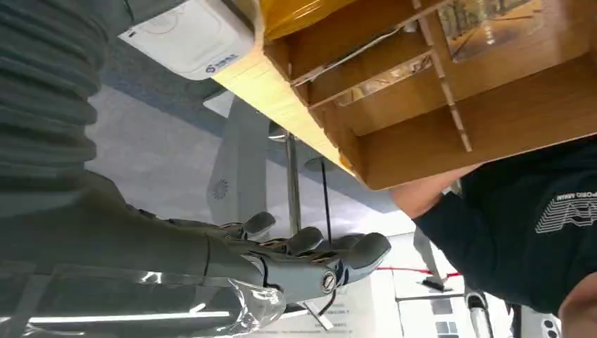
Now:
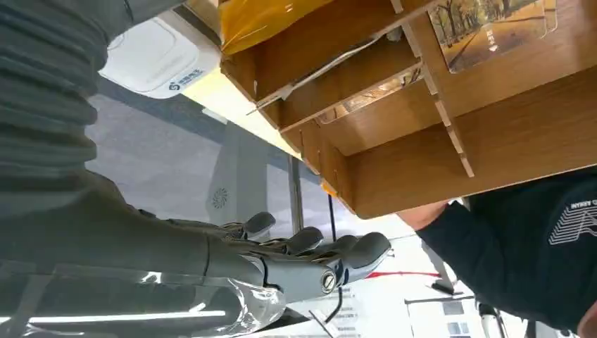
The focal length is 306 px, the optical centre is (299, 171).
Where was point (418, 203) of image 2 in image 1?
[424, 174]
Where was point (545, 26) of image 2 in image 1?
[532, 24]
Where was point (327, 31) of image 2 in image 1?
[354, 22]
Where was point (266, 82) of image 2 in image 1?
[299, 65]
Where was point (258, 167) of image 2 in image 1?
[257, 162]
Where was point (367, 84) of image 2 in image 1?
[385, 68]
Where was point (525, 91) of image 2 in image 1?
[516, 80]
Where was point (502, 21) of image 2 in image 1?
[498, 19]
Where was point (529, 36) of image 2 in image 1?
[519, 33]
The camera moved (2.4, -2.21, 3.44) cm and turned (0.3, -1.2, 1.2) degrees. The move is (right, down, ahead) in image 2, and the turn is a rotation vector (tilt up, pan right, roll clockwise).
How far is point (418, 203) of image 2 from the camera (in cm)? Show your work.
Match in image 1: (424, 174)
Lens distortion: small
Without the rotation = (424, 174) rotated by (-0.3, 1.2, -1.2) degrees = (432, 173)
Shift in y = 173 - 203 = -30 px
Pixels from centre = 173 - 171 = 2 px
Depth = (focal length * move down - pixels from centre * move ahead) / shift = (306 * (-2.21) - 2 * 3.44) / (-30) = (-676.26 - 6.88) / (-30) = -683.14 / (-30) = 22.8 cm
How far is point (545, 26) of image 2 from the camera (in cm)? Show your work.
Match in image 1: (532, 24)
Lens distortion: small
Without the rotation = (532, 24) rotated by (-0.3, 1.2, -1.2) degrees = (538, 19)
Shift in x = 538 - 545 = -7 px, too small to triangulate
Depth by eye ≈ 18.2 cm
